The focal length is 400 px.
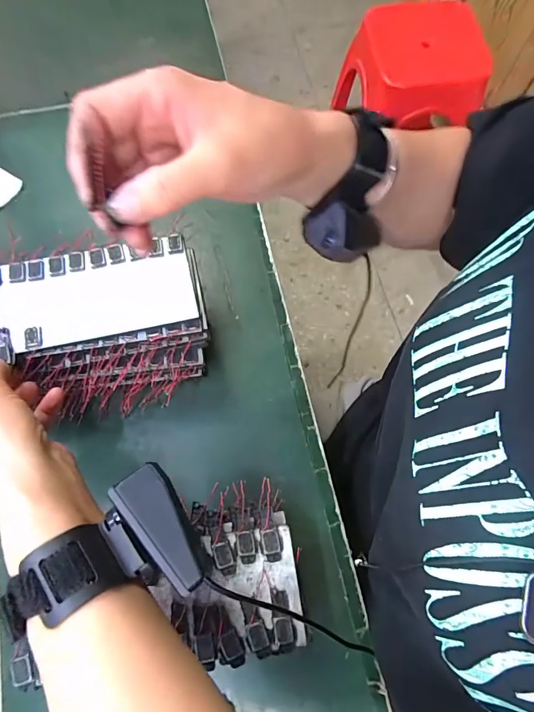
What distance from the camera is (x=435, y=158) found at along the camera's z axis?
34.6 centimetres

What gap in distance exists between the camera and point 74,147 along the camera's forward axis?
7.63 inches

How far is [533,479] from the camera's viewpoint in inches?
6.60

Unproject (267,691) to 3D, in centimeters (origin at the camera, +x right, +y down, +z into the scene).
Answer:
(0.0, 26.8, 28.8)

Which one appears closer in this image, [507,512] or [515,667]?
[515,667]

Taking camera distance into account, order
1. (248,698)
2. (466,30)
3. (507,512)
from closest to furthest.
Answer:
(507,512) → (248,698) → (466,30)

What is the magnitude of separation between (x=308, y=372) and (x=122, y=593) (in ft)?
3.235

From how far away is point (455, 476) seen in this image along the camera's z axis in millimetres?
200

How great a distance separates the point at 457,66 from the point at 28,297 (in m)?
1.105

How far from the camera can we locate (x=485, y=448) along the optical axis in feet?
0.605

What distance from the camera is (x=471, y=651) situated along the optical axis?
16.2 cm

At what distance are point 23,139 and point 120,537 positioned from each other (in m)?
0.510

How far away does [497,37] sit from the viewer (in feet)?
3.693

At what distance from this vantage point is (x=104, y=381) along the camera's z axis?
0.341 meters

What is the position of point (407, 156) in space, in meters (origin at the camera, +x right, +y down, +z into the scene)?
(0.109, -0.154, 0.340)

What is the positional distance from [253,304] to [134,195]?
22.2 centimetres

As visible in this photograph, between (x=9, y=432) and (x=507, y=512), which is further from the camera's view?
(x=9, y=432)

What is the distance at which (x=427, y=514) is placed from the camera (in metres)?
0.213

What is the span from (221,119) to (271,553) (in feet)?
0.883

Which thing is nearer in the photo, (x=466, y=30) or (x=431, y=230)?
(x=431, y=230)

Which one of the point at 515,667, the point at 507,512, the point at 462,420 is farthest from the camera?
the point at 462,420

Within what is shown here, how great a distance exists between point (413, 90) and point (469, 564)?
1090 millimetres

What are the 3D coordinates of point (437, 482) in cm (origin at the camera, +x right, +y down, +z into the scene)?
(9.0, 6.9, 21.2)
